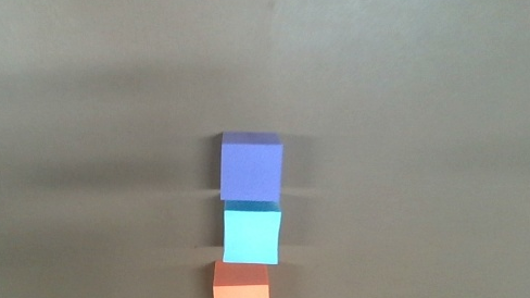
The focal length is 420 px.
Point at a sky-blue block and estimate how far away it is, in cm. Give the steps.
Location: (252, 222)
Edge pixels: (251, 262), (252, 201)
Size in pixels = sqrt((252 - 251)**2 + (262 - 201)**2) = 61 px
True size ~ 6.6 cm
Distance = focal length * true size / size in pixels = 420 * 6.6 / 61 = 45.4 cm
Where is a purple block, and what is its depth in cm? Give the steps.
Location: (252, 156)
Edge pixels: (222, 165), (282, 167)
Size in pixels = sqrt((282 - 222)**2 + (167 - 165)**2) = 60 px
True size ~ 5.9 cm
Distance = focal length * true size / size in pixels = 420 * 5.9 / 60 = 41.3 cm
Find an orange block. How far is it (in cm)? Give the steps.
Location: (240, 284)
Edge pixels: (214, 296), (268, 296)
Size in pixels = 268 - 214 = 54 px
True size ~ 6.0 cm
Distance = focal length * true size / size in pixels = 420 * 6.0 / 54 = 46.7 cm
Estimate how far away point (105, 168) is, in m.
0.491
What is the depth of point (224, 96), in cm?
45.7
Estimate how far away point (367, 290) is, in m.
0.519
